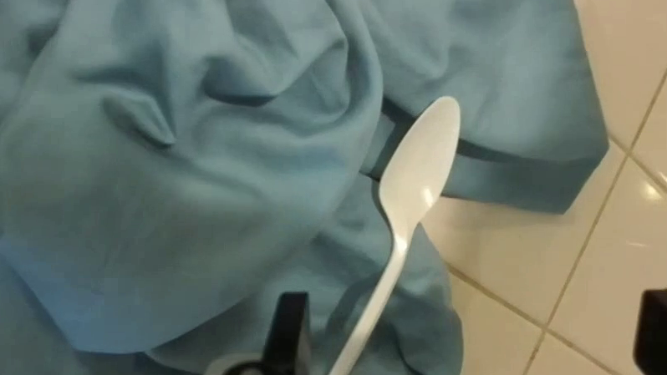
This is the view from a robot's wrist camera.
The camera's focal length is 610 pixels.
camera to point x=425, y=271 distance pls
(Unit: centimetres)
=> about 24.2 cm
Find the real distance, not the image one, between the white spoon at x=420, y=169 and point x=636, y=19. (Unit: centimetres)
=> about 19.8 cm
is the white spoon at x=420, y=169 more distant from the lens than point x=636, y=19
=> no
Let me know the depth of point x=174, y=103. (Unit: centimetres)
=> about 16.9 cm
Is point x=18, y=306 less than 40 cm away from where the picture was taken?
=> yes
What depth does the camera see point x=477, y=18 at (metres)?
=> about 0.232 m
